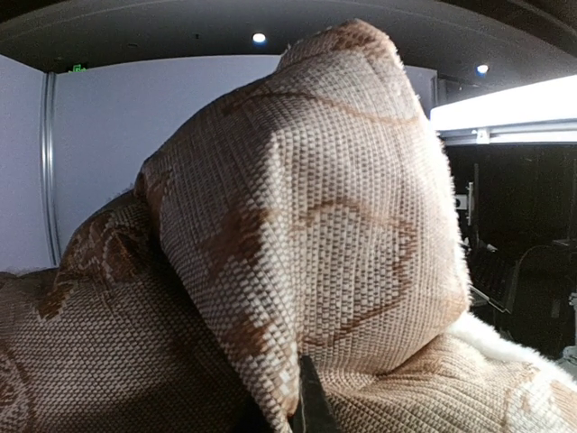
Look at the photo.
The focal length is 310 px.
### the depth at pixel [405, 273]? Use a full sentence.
The camera sees pixel [405, 273] at a depth of 91 mm.

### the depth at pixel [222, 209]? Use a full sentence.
The camera sees pixel [222, 209] at a depth of 76 mm.

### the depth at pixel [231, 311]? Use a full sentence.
The camera sees pixel [231, 311] at a depth of 70 mm.

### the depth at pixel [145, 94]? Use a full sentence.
The camera sees pixel [145, 94] at a depth of 685 mm.

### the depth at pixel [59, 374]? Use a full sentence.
The camera sees pixel [59, 374] at a depth of 68 mm.

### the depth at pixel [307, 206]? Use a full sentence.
The camera sees pixel [307, 206] at a depth of 80 mm.

